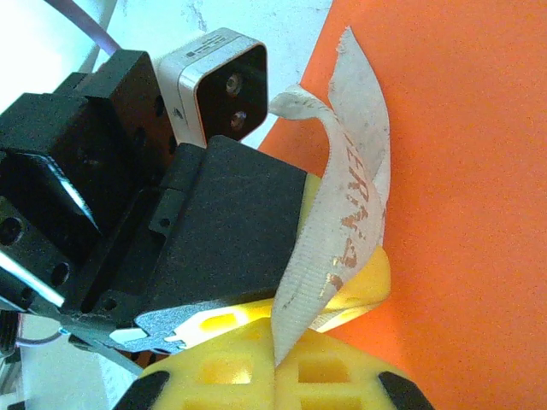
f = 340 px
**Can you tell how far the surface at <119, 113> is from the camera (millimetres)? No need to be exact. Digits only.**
86

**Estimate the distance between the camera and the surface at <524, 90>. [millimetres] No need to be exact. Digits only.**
133

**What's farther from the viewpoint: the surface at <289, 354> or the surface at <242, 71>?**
surface at <242, 71>

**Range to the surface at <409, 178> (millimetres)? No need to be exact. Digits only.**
162

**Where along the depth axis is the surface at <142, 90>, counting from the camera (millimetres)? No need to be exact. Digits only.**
95

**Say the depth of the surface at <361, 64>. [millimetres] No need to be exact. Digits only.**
179

